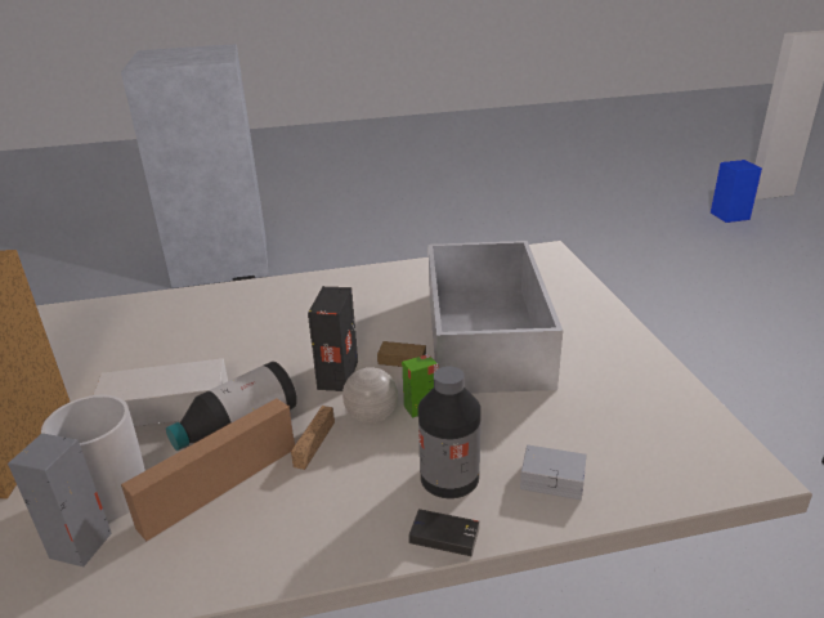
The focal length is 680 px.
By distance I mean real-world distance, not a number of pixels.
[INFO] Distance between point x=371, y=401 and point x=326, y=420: 6cm
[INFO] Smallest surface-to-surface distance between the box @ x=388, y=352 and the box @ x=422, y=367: 7cm
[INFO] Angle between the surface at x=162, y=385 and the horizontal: 0°
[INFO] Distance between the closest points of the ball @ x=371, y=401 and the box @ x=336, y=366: 3cm
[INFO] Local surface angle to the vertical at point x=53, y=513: 0°
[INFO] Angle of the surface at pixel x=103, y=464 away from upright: 1°
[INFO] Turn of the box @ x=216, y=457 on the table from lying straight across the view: 45°
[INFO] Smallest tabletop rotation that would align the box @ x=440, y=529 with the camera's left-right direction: 16°
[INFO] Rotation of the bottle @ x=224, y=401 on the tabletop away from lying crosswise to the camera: 42°
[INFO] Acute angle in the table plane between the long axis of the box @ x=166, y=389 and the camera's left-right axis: 10°
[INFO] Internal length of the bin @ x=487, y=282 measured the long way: 25cm
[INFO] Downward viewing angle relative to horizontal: 30°
